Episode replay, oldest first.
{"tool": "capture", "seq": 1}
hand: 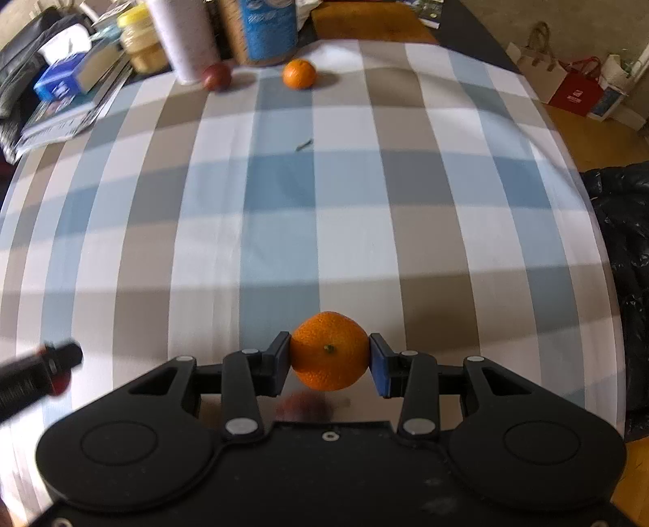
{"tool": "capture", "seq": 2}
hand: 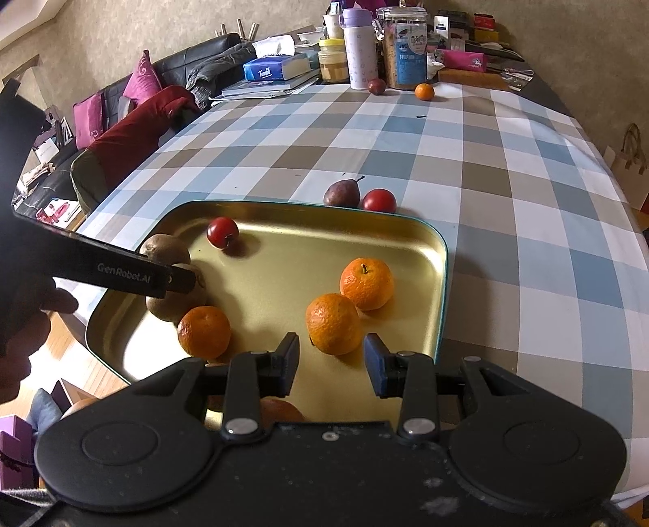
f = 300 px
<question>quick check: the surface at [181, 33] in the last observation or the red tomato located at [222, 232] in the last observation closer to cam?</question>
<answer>The red tomato located at [222, 232] in the last observation</answer>
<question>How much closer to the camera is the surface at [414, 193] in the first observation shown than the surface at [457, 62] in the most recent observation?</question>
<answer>13.8 inches</answer>
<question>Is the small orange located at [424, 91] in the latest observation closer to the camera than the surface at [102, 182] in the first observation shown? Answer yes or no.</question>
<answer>No</answer>
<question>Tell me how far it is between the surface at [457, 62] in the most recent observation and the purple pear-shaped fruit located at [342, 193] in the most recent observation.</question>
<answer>25.7 inches</answer>
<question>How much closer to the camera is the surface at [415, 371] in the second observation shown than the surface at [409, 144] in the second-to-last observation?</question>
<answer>8.0 inches</answer>
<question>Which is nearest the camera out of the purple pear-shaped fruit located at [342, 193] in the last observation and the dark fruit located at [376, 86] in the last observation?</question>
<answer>The purple pear-shaped fruit</answer>
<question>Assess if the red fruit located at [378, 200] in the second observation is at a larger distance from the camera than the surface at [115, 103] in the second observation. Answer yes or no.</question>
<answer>No</answer>
